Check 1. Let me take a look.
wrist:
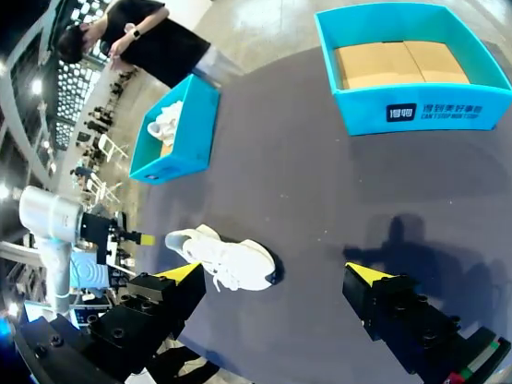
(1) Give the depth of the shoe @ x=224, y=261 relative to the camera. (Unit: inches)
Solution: 14.7 inches
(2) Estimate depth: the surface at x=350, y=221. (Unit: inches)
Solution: 12.9 inches
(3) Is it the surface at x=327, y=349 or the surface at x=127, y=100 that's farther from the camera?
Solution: The surface at x=127, y=100
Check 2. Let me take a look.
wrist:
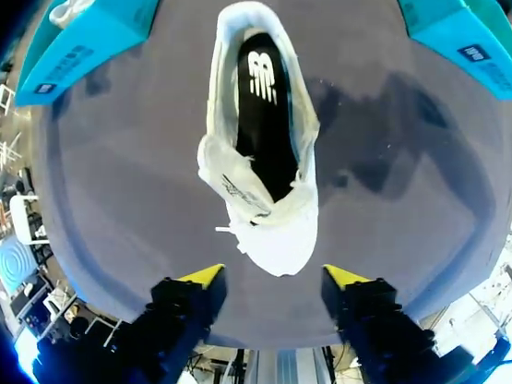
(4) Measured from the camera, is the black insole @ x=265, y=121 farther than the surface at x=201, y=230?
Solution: No
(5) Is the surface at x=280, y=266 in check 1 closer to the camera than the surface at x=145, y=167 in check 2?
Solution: No
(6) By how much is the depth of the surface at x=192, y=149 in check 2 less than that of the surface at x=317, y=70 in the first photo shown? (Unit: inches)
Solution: 7.4 inches
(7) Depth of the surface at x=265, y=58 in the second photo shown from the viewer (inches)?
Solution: 6.1 inches
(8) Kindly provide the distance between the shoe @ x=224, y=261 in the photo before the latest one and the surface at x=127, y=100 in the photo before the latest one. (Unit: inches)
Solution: 286.2 inches
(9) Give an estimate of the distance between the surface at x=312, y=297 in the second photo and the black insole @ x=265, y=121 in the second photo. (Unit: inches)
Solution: 11.4 inches
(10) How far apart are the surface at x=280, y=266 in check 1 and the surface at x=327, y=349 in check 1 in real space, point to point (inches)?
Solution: 8.7 inches
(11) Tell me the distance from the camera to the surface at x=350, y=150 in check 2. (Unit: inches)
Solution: 8.7 inches
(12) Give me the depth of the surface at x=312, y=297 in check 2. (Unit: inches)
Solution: 11.5 inches
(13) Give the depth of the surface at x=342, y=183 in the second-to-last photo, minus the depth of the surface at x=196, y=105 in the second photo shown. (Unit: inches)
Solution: 4.9 inches
